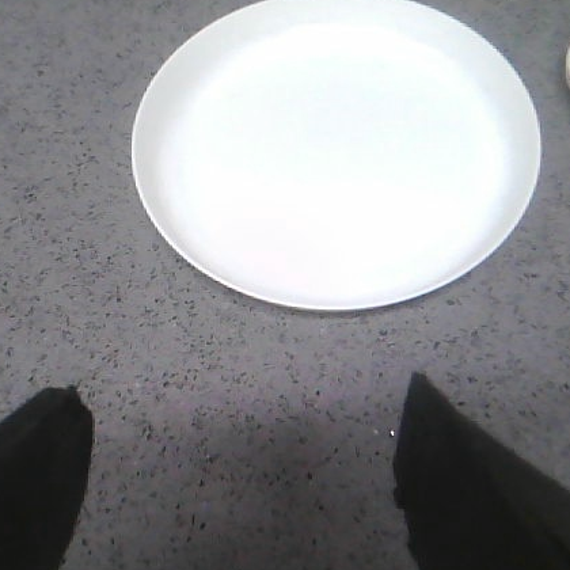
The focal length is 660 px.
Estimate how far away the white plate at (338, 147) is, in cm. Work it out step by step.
Physical span ~ 18.2 cm
Opposite edges: (133, 149), (539, 149)
Span in pixels = 539 - 133 = 406 px
Distance from the camera = focal length * physical span / span in pixels = 660 * 18.2 / 406 = 29.6 cm
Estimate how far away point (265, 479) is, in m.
0.255
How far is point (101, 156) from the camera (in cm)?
33.8
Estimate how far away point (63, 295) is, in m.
0.301
